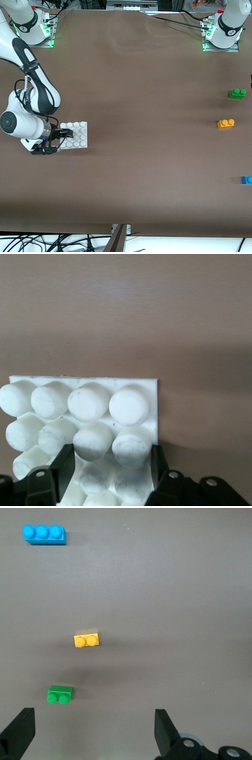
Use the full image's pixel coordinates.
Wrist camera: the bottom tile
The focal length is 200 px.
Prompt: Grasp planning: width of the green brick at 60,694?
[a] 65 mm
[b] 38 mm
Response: a

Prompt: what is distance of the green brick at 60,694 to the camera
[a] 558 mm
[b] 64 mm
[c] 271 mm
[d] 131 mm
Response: a

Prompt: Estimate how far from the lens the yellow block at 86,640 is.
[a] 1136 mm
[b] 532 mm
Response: b

